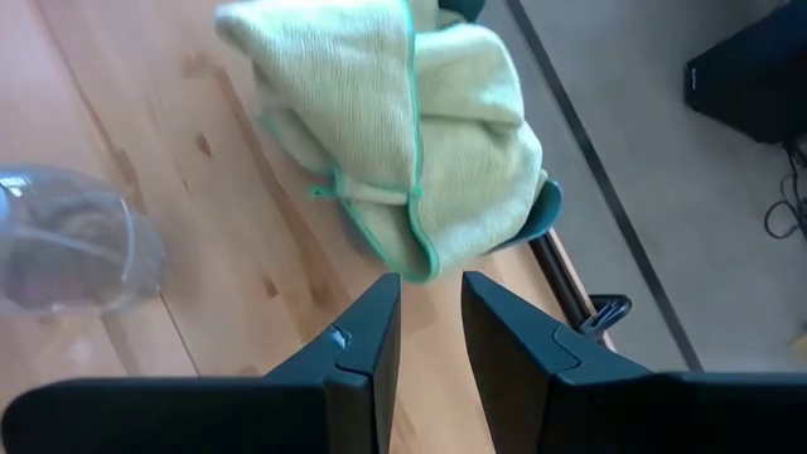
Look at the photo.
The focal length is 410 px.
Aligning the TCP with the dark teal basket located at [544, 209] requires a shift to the right.
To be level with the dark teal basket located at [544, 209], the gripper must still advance 24.0 cm.
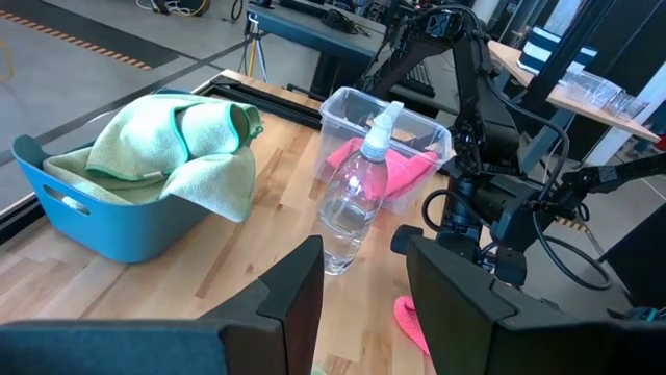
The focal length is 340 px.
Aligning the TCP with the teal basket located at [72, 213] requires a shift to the left.
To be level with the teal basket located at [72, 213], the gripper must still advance 24.7 cm.
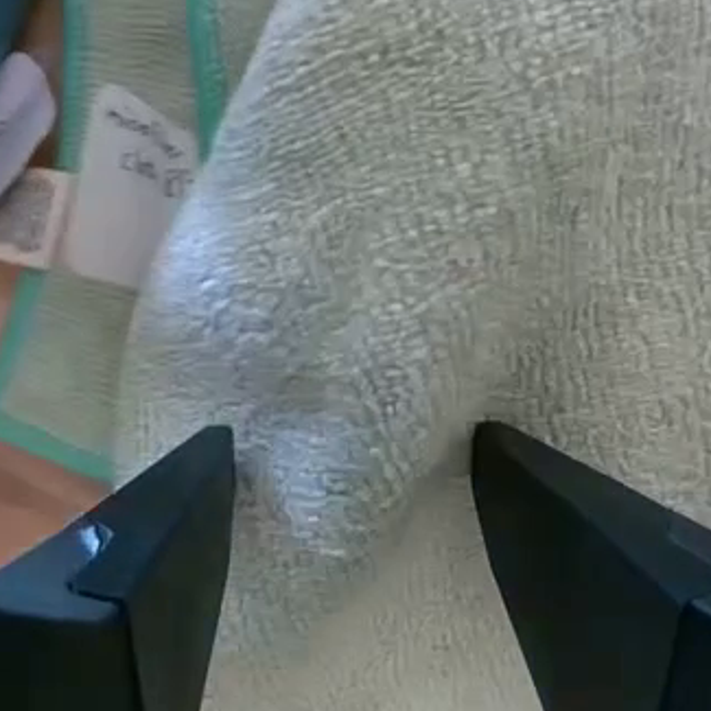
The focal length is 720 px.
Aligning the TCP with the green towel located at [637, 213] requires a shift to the right.
